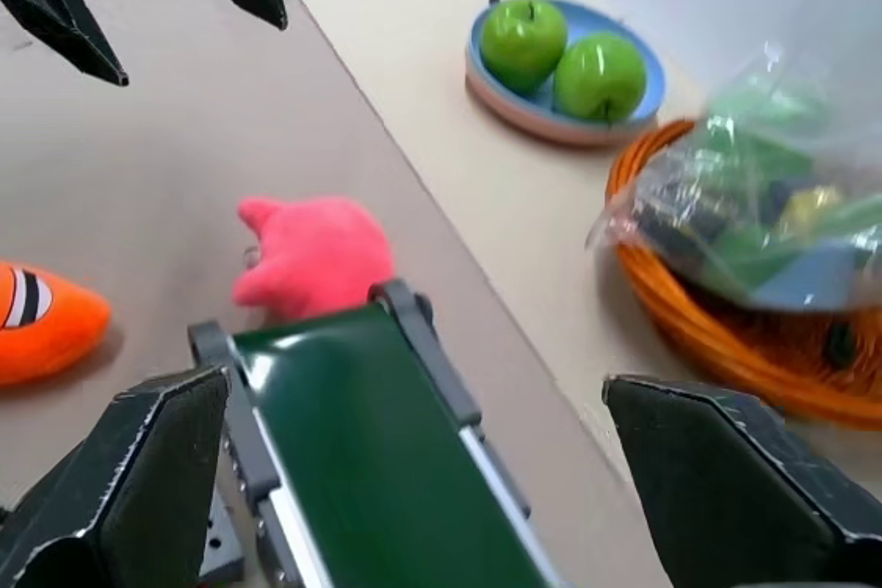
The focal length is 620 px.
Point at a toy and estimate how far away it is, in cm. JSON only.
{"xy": [323, 246], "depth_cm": 35.6}
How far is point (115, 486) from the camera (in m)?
0.06
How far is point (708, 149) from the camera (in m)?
0.37
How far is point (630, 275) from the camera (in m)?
0.38
